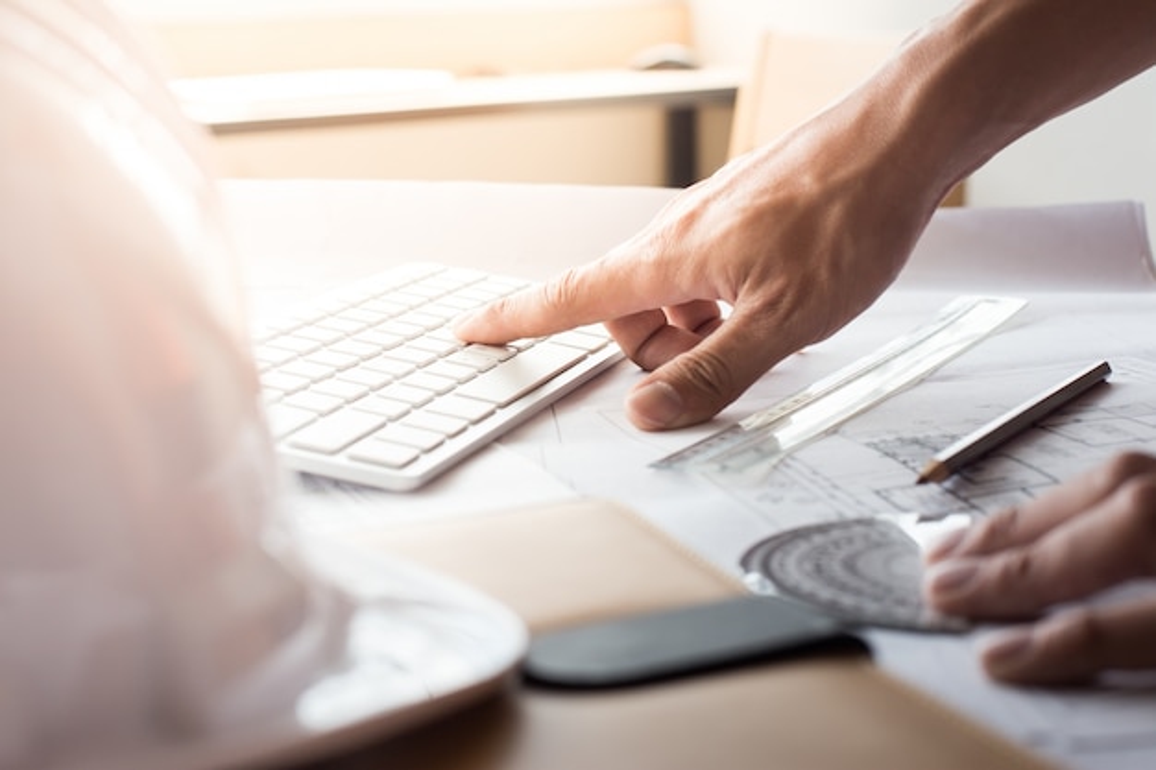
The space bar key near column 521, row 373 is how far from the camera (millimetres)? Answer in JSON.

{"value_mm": 1100}

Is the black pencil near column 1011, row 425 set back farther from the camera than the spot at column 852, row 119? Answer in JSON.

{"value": false}

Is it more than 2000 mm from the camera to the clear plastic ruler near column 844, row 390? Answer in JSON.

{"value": false}

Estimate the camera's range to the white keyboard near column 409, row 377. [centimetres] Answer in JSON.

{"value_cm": 106.4}

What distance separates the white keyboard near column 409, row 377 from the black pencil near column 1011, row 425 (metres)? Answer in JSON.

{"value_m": 0.286}

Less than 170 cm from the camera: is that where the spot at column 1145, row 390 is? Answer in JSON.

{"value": true}

